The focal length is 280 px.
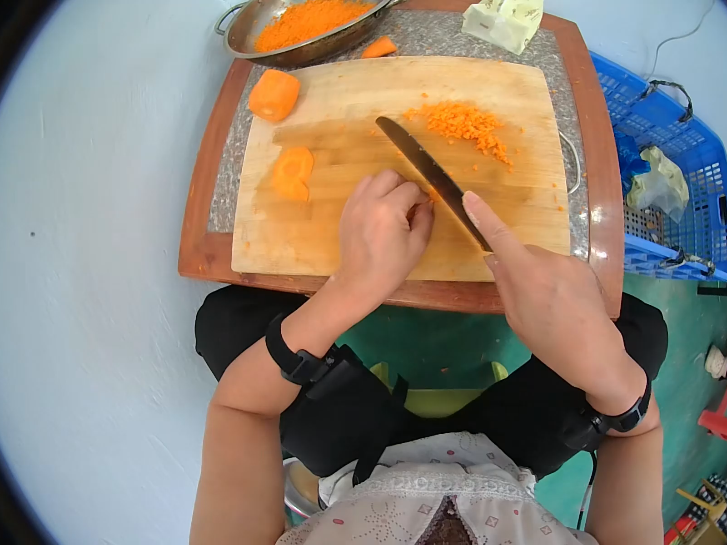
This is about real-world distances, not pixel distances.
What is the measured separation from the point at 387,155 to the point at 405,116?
52 millimetres

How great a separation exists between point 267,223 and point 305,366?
0.159m

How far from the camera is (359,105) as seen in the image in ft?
0.912

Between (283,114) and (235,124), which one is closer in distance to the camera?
(283,114)

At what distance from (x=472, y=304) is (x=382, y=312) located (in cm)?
44.7

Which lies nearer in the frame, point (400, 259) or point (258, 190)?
point (400, 259)

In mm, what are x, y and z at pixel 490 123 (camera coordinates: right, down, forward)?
(131, -160, 243)

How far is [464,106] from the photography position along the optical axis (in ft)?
0.812

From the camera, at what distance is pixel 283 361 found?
23.9 centimetres

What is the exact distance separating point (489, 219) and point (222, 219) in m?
0.314

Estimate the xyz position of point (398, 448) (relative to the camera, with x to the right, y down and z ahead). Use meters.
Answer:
(0.042, 0.239, 0.323)

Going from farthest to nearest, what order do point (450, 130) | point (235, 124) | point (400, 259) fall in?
point (235, 124), point (450, 130), point (400, 259)

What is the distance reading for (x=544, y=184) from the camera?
0.235m

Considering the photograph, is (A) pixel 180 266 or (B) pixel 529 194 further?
(A) pixel 180 266

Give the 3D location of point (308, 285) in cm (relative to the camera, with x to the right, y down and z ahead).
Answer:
(-6.1, 1.5, 30.8)

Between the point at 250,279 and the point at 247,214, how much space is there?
78mm

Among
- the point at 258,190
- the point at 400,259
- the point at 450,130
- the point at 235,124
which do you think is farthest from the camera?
the point at 235,124

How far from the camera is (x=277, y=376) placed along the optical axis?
0.795 feet

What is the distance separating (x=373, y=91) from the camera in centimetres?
27.5

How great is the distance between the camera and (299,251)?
0.288 m

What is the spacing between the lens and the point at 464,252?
0.254m

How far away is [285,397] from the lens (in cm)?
25.4

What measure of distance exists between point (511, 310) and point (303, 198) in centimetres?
22.8
